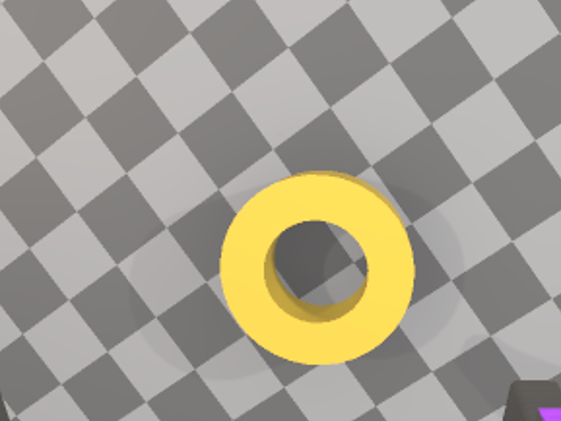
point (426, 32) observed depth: 7.5 inches
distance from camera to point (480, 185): 7.6 inches
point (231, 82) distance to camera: 7.9 inches
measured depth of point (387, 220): 7.1 inches
